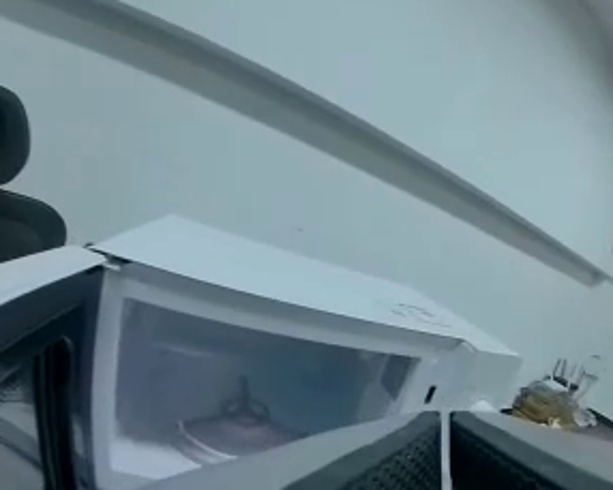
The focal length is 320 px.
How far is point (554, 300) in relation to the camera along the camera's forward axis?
1896mm

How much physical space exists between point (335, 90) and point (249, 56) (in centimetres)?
33.3

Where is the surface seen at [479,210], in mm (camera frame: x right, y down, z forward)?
(940, -205, 1620)

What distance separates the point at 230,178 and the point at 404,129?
72.7 centimetres

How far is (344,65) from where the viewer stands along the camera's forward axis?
1.191 metres

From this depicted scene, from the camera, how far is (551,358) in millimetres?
2017

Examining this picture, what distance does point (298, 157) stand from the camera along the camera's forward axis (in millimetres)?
1373

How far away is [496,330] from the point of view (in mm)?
1807

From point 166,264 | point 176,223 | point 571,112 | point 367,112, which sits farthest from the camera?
point 571,112

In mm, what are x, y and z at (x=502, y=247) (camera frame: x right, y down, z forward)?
(1161, 6, 1700)

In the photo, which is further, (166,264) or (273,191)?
(273,191)

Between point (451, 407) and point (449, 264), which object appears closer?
point (451, 407)

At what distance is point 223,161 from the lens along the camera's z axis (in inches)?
51.69

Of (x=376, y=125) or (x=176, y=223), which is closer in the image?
(x=176, y=223)

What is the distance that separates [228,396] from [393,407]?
0.774 feet

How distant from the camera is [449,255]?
162.5cm

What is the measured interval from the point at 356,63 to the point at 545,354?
8.029 ft

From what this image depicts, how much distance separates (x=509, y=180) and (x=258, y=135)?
4.104 feet

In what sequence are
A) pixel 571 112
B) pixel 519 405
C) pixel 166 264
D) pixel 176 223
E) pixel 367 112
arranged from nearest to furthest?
pixel 166 264 < pixel 176 223 < pixel 367 112 < pixel 571 112 < pixel 519 405

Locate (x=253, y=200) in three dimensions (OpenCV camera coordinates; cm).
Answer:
(-21.2, -17.8, 136.5)

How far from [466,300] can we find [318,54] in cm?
148.1

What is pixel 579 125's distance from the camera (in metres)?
1.511

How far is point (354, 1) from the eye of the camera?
1.142 metres
